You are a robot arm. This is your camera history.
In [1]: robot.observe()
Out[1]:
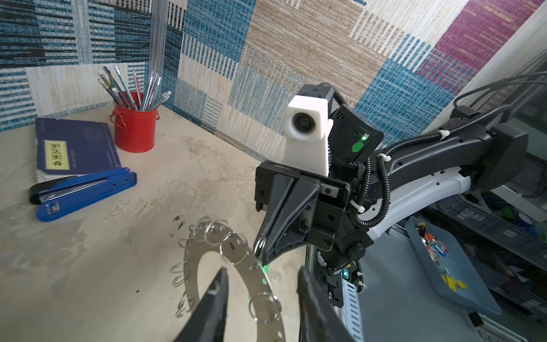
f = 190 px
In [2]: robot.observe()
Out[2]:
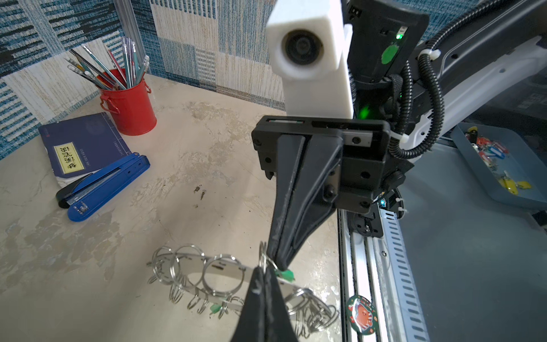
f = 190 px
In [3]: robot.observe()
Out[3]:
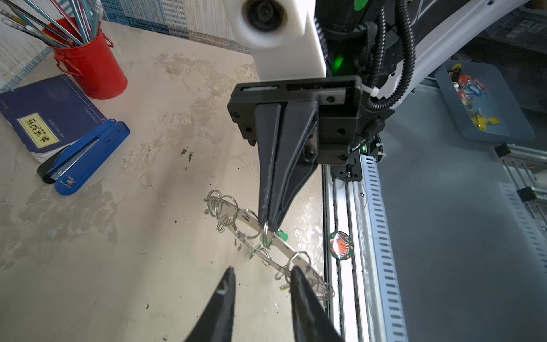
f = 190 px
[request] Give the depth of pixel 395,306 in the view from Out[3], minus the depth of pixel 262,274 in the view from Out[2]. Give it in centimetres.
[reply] 25.3 centimetres
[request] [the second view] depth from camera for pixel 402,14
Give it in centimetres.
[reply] 14.5 centimetres
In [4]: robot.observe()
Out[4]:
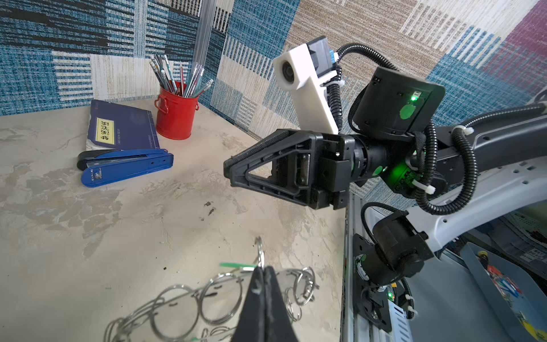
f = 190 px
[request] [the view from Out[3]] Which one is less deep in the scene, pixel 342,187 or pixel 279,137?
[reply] pixel 279,137
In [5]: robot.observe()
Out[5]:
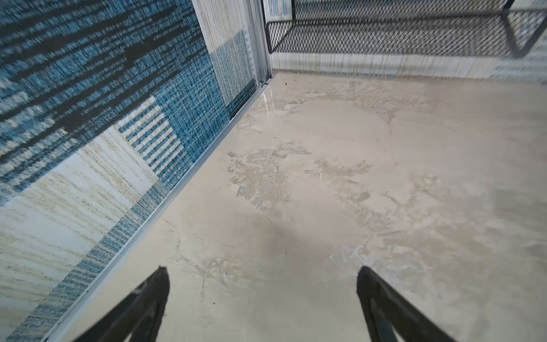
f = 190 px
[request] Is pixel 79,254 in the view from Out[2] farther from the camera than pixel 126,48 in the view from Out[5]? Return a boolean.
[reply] true
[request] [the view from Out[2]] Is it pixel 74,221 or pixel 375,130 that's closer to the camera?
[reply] pixel 375,130
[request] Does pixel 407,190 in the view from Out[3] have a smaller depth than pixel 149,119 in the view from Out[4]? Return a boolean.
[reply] true
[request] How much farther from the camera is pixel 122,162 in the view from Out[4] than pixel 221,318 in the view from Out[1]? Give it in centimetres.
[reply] 27.1 centimetres
